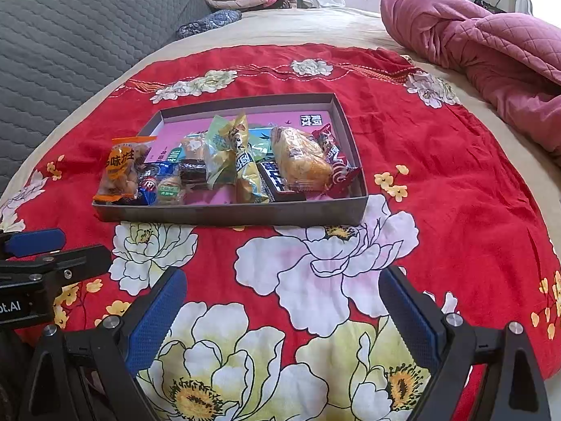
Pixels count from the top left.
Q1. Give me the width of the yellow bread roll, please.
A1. About 5.2cm across.

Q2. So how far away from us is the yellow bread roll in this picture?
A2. It's 23.0cm away.

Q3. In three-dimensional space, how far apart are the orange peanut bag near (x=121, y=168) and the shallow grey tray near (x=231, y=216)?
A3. It's about 13.8cm.

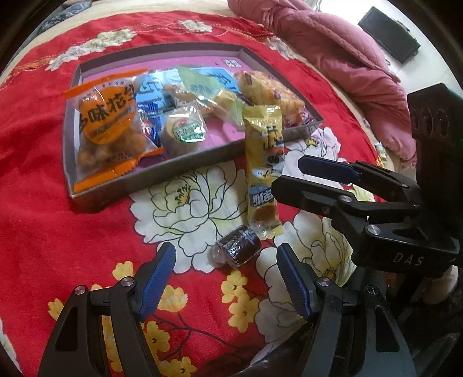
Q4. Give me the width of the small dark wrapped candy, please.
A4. About 2.5cm across.

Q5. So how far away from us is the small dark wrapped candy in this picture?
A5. It's 12.5cm away.

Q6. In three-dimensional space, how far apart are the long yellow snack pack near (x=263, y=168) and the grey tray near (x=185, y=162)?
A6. It's about 6.1cm.

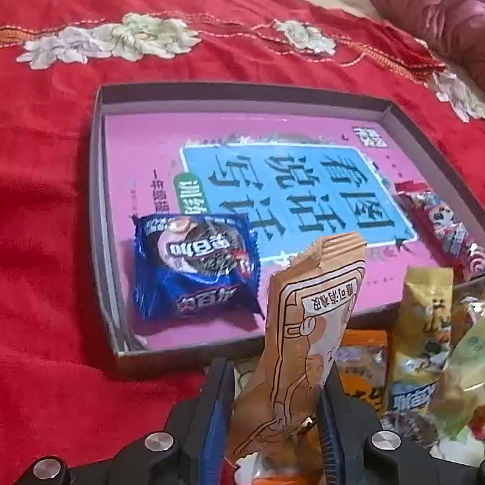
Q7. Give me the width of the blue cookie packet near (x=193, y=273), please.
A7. About 6.8cm across.

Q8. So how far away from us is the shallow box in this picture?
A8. It's 15.6cm away.

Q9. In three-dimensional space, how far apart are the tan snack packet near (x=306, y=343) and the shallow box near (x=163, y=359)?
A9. It's about 9.3cm.

